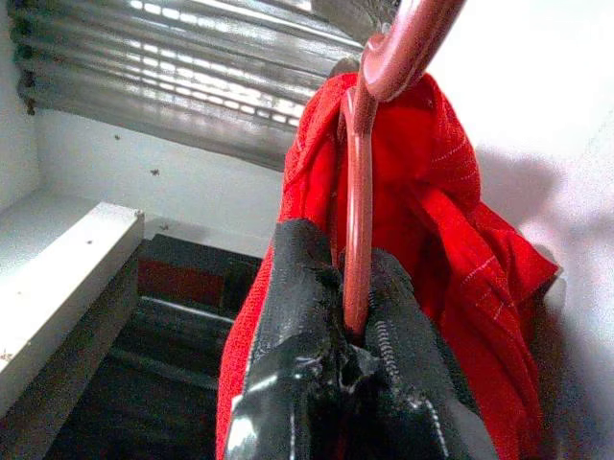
Q1. Range to the spot at x=331, y=170, in cm? Roughly is fine. Format: JSON
A1. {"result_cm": 11}

Q2. Compute the norm of the vector from the spot at x=271, y=298 to the spot at x=366, y=126. Answer in cm. Roughly is fine. Format: JSON
A2. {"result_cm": 4}

Q3. Can you tell how far the spot at x=289, y=287 is from the camera, in cm? Roughly is fine. Format: JSON
A3. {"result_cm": 7}

Q4. What's the z-distance of the spot at x=271, y=298 from the camera, in cm? Roughly is fine. Format: JSON
A4. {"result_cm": 7}

Q5. What's the distance to the spot at x=366, y=126 from the camera position, in cm? Roughly is fine. Format: JSON
A5. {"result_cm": 7}

